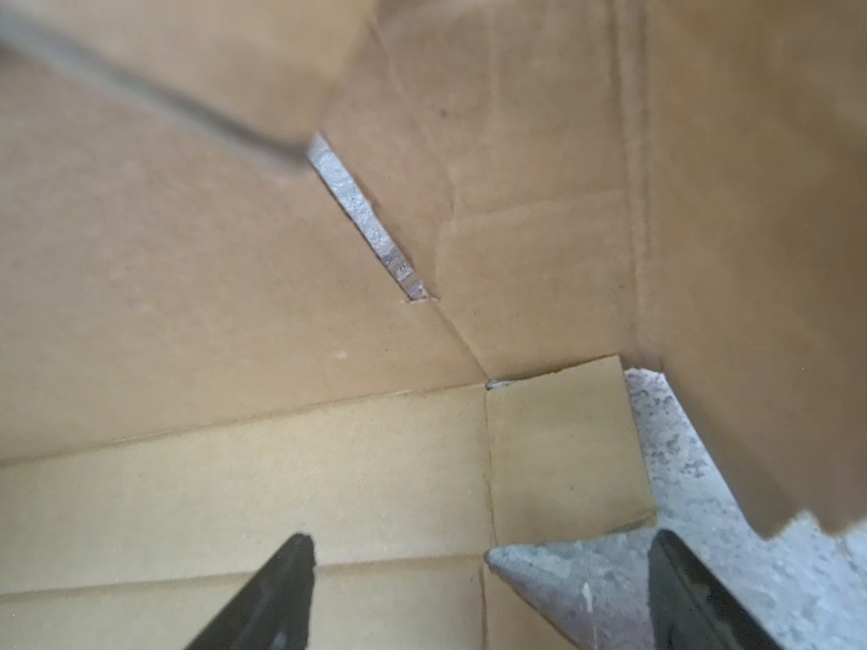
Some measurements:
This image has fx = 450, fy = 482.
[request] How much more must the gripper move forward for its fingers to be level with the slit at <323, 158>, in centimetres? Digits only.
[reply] 2.3
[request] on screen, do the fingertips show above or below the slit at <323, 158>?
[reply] below
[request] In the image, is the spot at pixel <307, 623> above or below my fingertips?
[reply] below
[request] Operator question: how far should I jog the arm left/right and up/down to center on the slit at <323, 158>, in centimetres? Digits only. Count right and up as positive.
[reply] (-2.7, 7.2)
